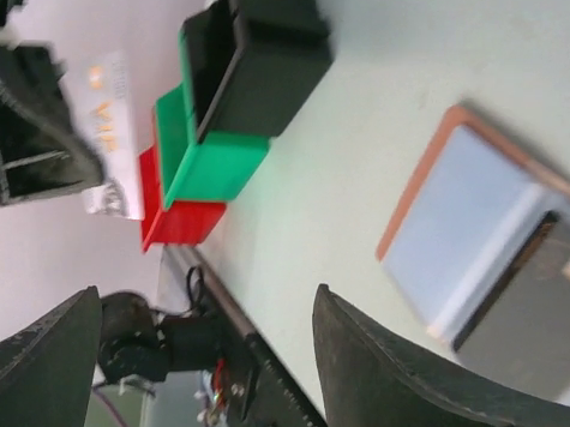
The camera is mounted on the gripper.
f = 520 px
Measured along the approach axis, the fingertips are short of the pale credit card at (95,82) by 16.3 cm.
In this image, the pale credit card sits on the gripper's left.
